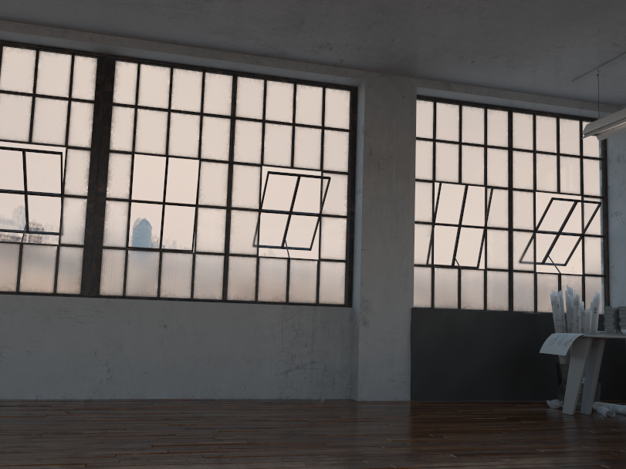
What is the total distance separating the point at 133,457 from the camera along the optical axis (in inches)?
140

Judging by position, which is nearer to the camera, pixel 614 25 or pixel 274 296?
pixel 614 25

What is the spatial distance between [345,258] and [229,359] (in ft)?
5.00

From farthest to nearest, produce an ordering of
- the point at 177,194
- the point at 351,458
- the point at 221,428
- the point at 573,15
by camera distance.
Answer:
the point at 177,194 → the point at 573,15 → the point at 221,428 → the point at 351,458

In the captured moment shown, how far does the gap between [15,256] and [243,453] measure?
3.39 metres

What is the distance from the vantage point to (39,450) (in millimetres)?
3676

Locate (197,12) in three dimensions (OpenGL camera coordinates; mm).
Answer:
(-957, 1848, -5739)

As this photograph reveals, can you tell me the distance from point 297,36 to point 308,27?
0.22m

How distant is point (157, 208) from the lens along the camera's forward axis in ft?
21.2

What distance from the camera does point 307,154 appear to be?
6906 mm

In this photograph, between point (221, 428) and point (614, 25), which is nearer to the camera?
point (221, 428)

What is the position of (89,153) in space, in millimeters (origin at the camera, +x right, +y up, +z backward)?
(-2060, 749, -6347)

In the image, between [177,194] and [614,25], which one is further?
[177,194]

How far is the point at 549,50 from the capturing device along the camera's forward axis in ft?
20.5

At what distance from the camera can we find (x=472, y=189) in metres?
7.20

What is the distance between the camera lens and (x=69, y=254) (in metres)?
6.19

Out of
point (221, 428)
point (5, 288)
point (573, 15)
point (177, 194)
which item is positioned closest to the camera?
point (221, 428)

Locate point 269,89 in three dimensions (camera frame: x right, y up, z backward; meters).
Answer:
(-0.44, 1.46, -6.88)

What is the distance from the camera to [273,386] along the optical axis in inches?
254

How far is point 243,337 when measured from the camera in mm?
6442

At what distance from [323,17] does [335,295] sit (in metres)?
2.65

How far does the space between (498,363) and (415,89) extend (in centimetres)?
292

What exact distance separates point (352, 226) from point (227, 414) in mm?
2441
